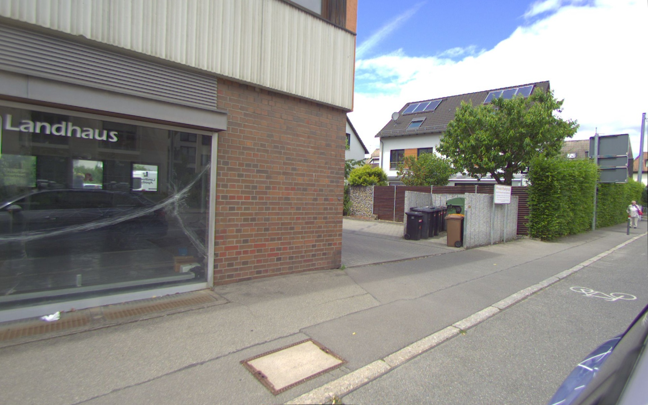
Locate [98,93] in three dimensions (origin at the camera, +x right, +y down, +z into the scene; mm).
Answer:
(-2459, -1125, 3718)

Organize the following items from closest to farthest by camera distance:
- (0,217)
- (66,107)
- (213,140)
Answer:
(66,107), (213,140), (0,217)

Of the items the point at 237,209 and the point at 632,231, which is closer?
the point at 237,209

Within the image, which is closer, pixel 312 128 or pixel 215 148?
pixel 215 148

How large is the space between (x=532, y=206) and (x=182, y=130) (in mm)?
12590

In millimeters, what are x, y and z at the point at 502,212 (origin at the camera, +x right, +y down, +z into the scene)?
(6284, 448, 11498)

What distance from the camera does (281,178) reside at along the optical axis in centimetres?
565

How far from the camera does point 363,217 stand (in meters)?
18.8

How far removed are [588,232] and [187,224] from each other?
1716 cm

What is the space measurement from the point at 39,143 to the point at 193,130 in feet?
35.0

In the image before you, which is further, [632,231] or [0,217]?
[632,231]

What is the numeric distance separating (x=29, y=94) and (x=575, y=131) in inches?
665

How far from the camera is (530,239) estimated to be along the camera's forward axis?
473 inches

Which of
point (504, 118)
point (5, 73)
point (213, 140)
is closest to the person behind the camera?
point (5, 73)

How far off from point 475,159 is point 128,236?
12922 mm

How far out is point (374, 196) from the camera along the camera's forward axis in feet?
61.4

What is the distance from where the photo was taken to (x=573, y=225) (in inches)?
540

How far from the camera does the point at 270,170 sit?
552 centimetres

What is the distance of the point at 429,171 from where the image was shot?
2161 cm

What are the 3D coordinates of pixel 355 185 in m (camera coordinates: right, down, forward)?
(2.12, -0.73, 19.91)

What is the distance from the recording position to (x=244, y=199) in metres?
5.25

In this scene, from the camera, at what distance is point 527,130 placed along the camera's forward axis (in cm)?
1357

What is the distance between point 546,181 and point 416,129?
56.7ft
